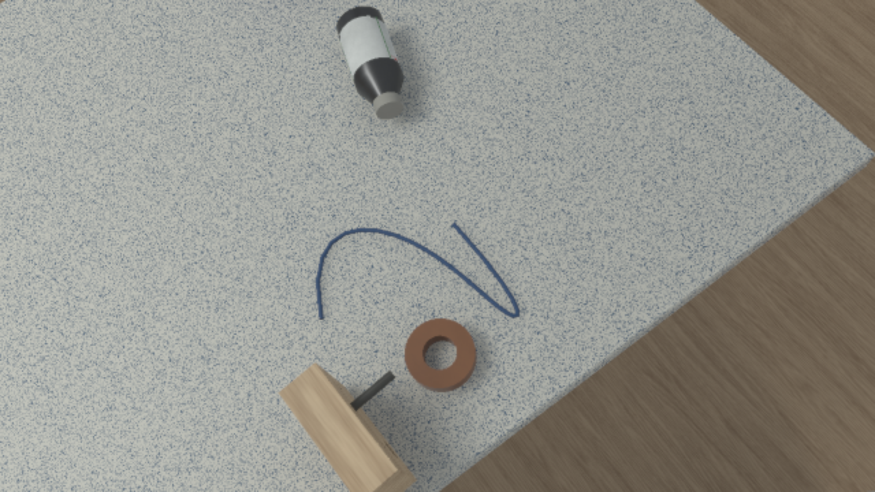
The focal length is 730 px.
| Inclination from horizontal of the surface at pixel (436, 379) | 1° |
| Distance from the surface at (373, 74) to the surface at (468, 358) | 12.3 inches |
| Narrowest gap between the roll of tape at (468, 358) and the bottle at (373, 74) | 9.1 inches |
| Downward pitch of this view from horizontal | 67° |
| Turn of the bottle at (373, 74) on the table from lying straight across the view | 72° |
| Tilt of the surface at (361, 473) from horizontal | 0° |
